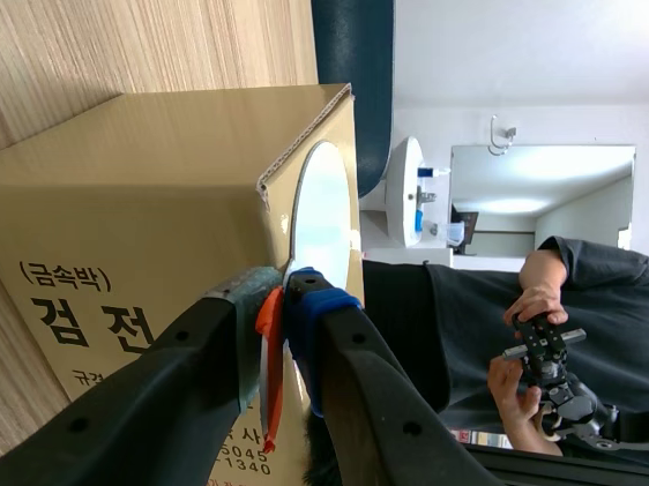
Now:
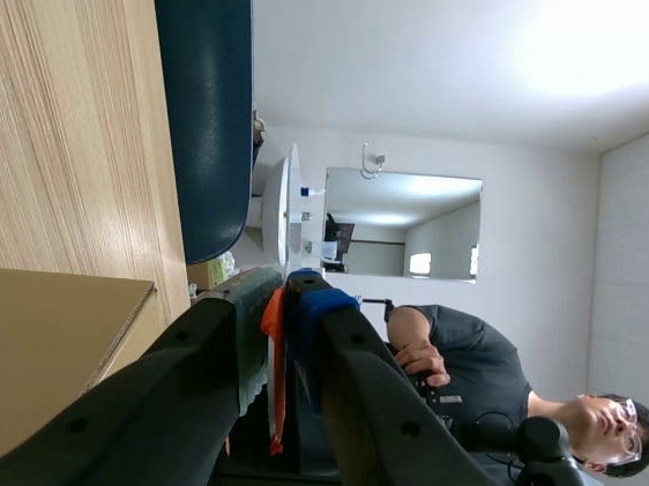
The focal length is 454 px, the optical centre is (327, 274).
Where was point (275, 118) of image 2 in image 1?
[400, 100]
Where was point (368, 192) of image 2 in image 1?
[495, 174]
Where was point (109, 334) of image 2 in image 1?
[314, 109]
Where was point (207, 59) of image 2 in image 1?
out of view
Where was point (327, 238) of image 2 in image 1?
[453, 220]
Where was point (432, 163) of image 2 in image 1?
[572, 132]
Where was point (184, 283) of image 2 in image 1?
hidden
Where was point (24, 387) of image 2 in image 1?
[241, 134]
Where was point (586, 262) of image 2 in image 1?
out of view
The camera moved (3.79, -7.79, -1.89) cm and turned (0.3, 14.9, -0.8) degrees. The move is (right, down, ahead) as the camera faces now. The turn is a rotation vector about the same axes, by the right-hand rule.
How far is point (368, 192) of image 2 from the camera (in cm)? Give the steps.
In image 1: (495, 174)
Lens distortion: small
Corrected for the turn = (495, 174) rotated by (-0.3, -14.9, 0.8) degrees = (371, 184)
Disparity in y = 184 − 192 = -8 px, too small to triangulate
Depth ≈ 281.9 cm
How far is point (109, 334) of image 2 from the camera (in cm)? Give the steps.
In image 1: (314, 109)
Lens distortion: small
Corrected for the turn = (314, 109) rotated by (-0.3, -14.9, 0.8) degrees = (195, 104)
Disparity in y = 104 − 334 = -230 px
Pixels from centre = 104 − 274 = -170 px
Depth = (focal length × move down − pixels from centre × move ahead) ÷ disparity = (454 × (-7.79) − (-170) × (-1.89)) ÷ (-230) = (-3536.66 − 321.3) ÷ (-230) = -3857.96 ÷ (-230) = 16.8 cm
